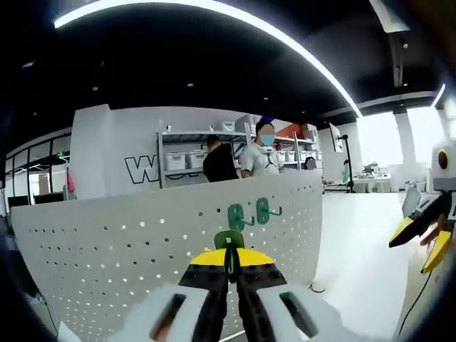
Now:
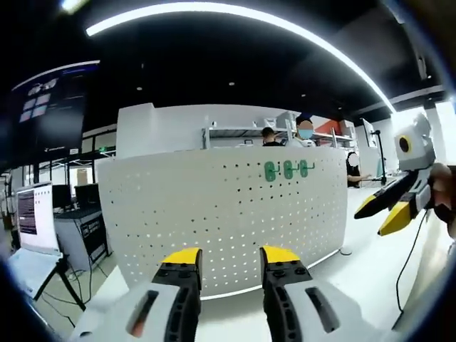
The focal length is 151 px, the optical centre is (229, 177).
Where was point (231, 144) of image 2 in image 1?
[186, 149]
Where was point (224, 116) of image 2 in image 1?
[178, 118]
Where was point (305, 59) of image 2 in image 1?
[272, 61]
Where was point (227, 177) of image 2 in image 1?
[131, 242]
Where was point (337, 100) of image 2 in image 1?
[301, 104]
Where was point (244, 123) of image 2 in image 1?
[200, 127]
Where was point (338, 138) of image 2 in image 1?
[299, 142]
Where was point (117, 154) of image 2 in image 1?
[71, 161]
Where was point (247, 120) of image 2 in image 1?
[204, 124]
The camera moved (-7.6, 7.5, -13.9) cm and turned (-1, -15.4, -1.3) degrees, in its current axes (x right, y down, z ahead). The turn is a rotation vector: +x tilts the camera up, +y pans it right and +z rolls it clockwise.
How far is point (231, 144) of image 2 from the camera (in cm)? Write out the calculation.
In image 1: (186, 149)
Lens distortion: small
With the camera's turn undone = (186, 149) rotated by (1, 15.4, 1.3) degrees = (228, 147)
Shift in x = 228 - 231 = -3 px, too small to triangulate
Estimated depth ≈ 292.0 cm
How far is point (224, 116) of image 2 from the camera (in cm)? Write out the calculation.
In image 1: (178, 118)
Lens distortion: too large to triangulate
Estimated depth ≈ 292.3 cm
